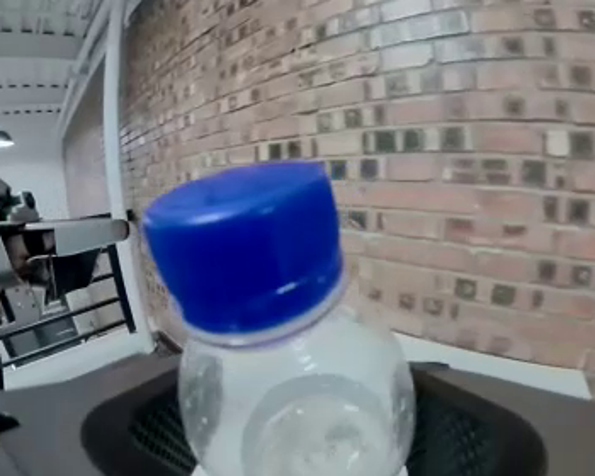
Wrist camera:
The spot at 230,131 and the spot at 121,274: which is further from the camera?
It would be the spot at 121,274.
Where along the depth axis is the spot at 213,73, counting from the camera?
83.3cm.
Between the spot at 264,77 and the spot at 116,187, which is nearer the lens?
The spot at 264,77 is closer to the camera.
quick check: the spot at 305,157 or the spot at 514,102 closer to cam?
I'd say the spot at 514,102.
